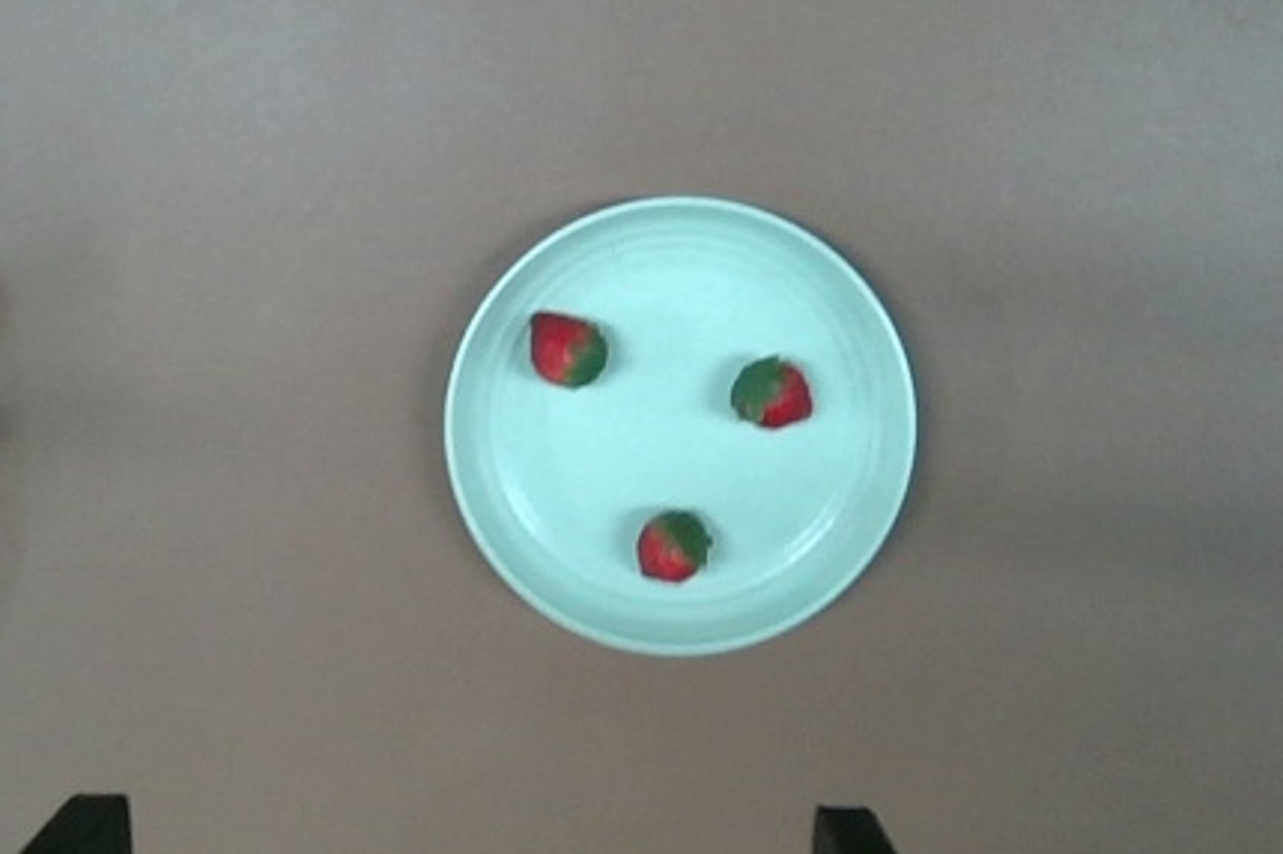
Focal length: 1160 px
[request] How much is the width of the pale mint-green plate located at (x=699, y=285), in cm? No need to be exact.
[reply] 20 cm
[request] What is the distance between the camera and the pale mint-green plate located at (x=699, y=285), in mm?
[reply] 501 mm
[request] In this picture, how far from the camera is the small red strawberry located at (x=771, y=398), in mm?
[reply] 490 mm
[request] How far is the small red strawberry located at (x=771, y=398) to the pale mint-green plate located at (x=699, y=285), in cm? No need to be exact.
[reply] 6 cm
